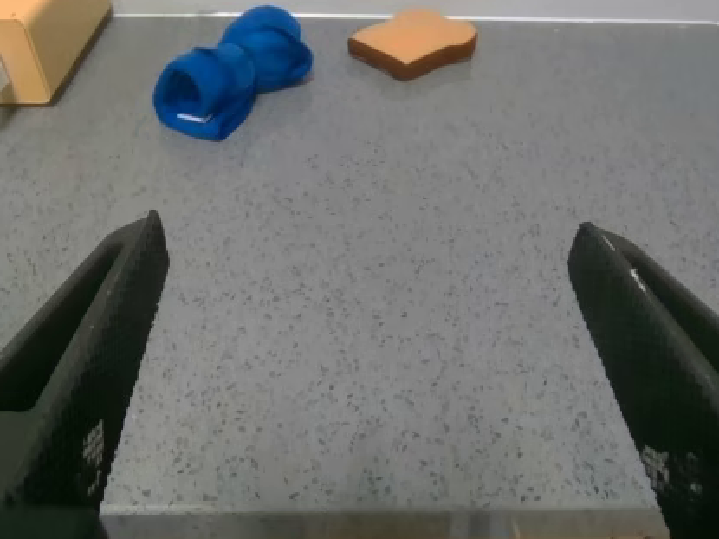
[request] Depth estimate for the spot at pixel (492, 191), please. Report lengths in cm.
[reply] 42 centimetres.
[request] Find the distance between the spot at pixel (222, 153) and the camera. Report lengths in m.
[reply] 0.44 metres.
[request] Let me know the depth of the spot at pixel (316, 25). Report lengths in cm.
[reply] 62 centimetres.
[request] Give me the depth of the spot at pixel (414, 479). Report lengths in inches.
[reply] 10 inches.
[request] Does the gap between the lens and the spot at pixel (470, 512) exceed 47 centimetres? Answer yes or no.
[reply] No.
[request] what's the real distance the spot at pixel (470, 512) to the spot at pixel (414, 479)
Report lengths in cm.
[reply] 3 centimetres.
